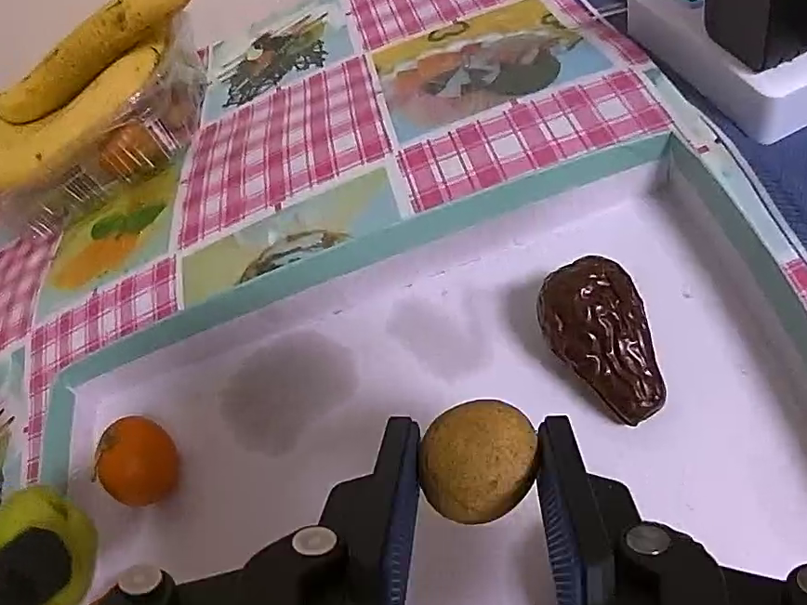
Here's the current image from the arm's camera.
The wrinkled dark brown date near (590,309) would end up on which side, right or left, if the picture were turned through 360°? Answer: right
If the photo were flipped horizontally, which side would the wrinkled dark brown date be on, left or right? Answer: left
